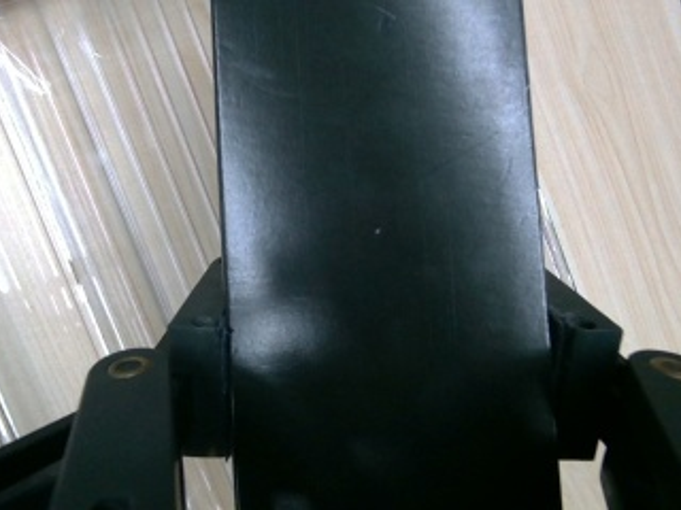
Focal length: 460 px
Input: Along the viewing direction, how far away is point x=360, y=90? Use m. Number only.
Output: 0.074
Input: For my depth test, please say which of point x=294, y=86 and point x=660, y=245 is the farther object.
Output: point x=660, y=245
Input: What's the length of the vector from point x=667, y=90 to point x=213, y=487? Use m. Number only.
Output: 0.289
Input: Verify: point x=213, y=487 has smaller depth from the camera than point x=350, y=426. Write 1 for yes and 0 for no.
Output: 0
Input: How far from the camera would you say point x=503, y=341 is? Use m. Number only.
Output: 0.073
Input: I need the actual distance from point x=503, y=341 to point x=294, y=86, not the on-screen one. Use m. Number only.
Output: 0.052
Input: Guess how far point x=667, y=90 is from the lens. Use m. Number only.
Output: 0.239
Input: How far apart, point to point, are point x=350, y=426 and point x=360, y=90? Use m. Number only.
Output: 0.052
